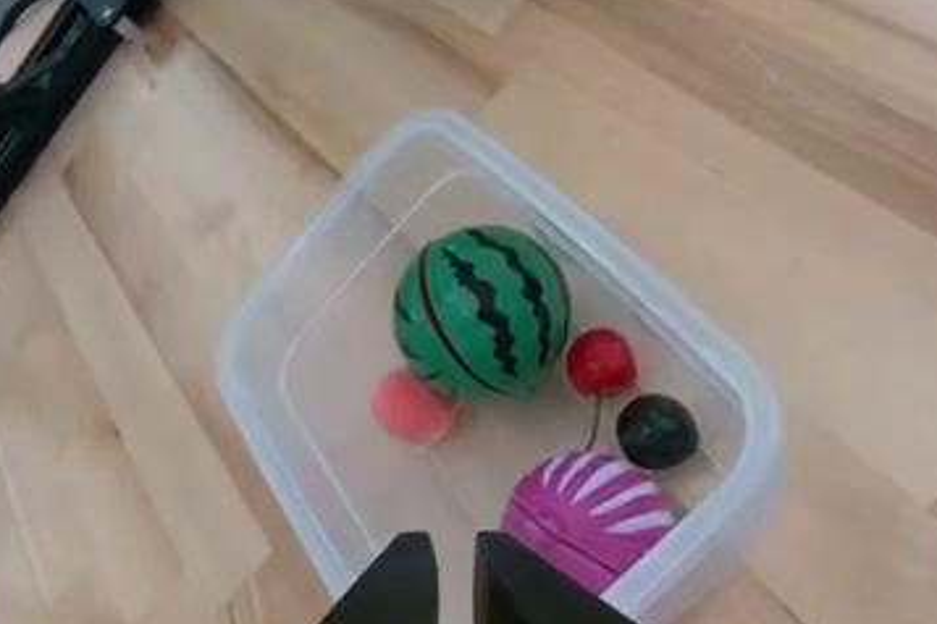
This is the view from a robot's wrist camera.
(1) To grasp the striped green toy watermelon, what opening width is needed? Answer in m.
Solution: 0.058
